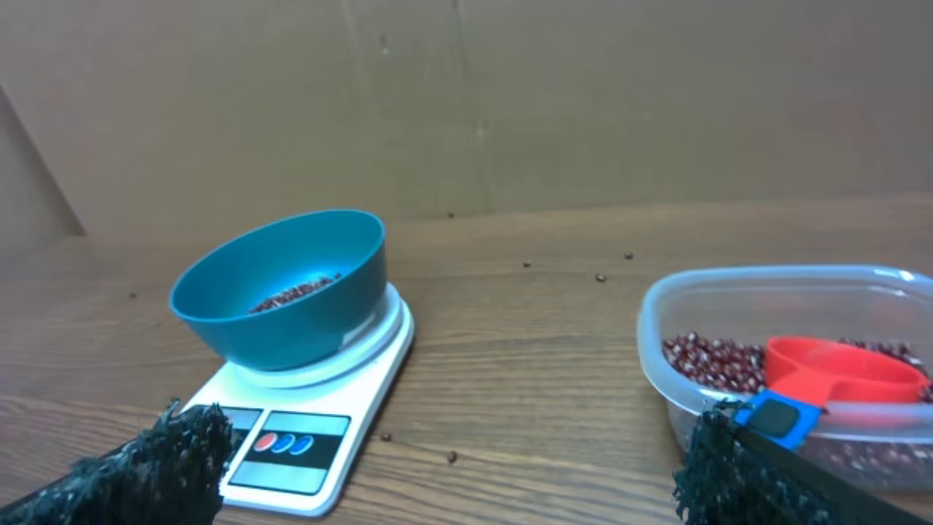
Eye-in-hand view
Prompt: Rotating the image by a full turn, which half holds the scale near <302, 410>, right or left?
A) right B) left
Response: B) left

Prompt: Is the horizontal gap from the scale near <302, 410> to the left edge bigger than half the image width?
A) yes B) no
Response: B) no

